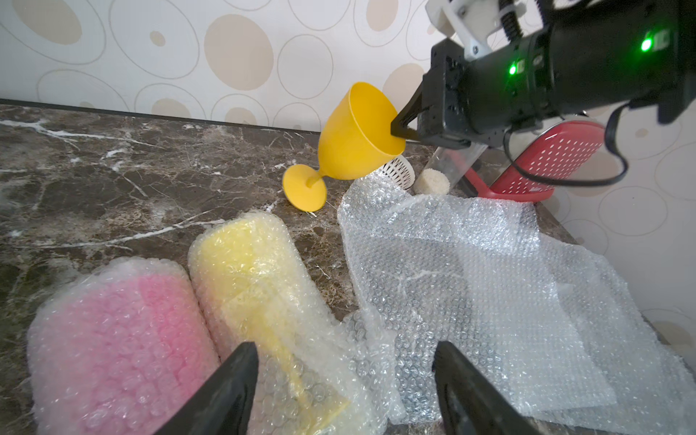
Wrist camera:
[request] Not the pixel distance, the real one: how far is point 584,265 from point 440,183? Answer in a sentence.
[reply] I'd say 0.339 metres.
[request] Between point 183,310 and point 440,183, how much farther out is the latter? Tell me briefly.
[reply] Approximately 0.287 metres.
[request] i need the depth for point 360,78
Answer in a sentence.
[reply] It's 0.494 metres away.
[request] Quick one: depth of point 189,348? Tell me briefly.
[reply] Roughly 0.169 metres.
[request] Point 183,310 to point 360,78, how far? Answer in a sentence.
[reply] They're about 0.477 metres apart.
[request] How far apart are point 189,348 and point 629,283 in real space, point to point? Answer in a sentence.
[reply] It comes to 0.844 metres.
